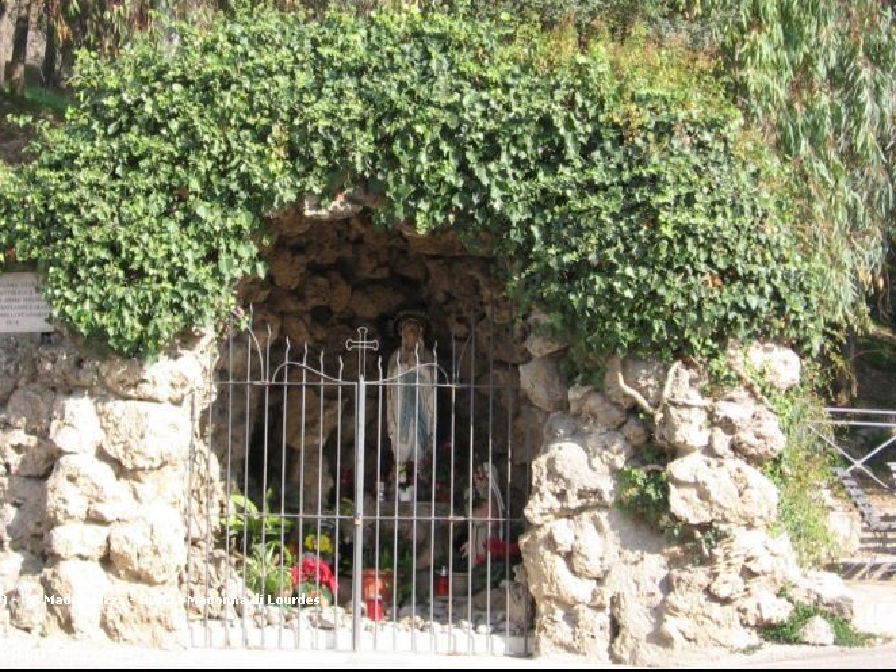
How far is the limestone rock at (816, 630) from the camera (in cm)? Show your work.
Endpoints: (797, 633), (835, 633)
Physical span ~ 22.4 cm
Span in the image = 835 - 797 = 38 px
Focal length ~ 1190 px
Depth = focal length * physical span / span in the image = 1190 * 22.4 / 38 = 701.5 cm
